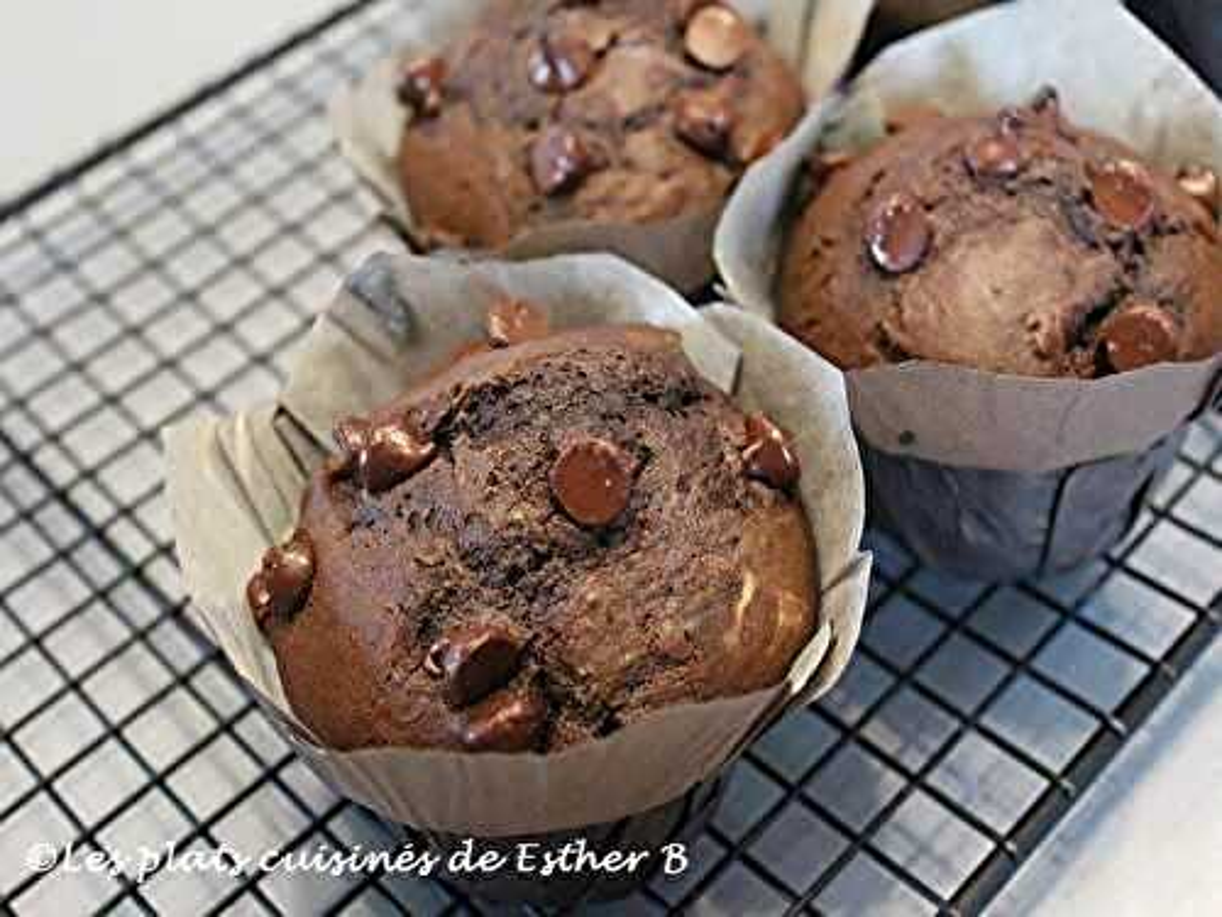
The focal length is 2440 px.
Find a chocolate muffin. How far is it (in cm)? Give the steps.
Position in the image: (541, 551)
Opposite edges: (262, 624), (795, 478)
Size in the image = √((795 - 262)² + (624 - 478)²) = 553 px
True size ≈ 7.2 cm
Depth = focal length × true size / size in the image = 2440 × 7.2 / 553 = 31.8 cm
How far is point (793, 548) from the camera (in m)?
0.327
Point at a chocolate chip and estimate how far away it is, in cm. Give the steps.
Position in the image: (282, 580)
Opposite edges: (260, 624), (306, 534)
Size in the image = √((306 - 260)² + (624 - 534)²) = 101 px
True size ≈ 1.4 cm
Depth = focal length × true size / size in the image = 2440 × 1.4 / 101 = 33.8 cm
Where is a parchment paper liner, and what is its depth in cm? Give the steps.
Position in the image: (370, 372)
Opposite edges: (169, 460), (863, 597)
Size in the image = √((863 - 169)² + (597 - 460)²) = 707 px
True size ≈ 9.9 cm
Depth = focal length × true size / size in the image = 2440 × 9.9 / 707 = 34.2 cm
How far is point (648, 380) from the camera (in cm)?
33.0
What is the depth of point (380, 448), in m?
0.323
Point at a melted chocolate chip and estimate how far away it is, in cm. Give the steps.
Position in the image: (475, 661)
Opposite edges: (438, 678), (519, 637)
Size in the image = √((519 - 438)² + (678 - 637)²) = 91 px
True size ≈ 1.1 cm
Depth = focal length × true size / size in the image = 2440 × 1.1 / 91 = 29.5 cm
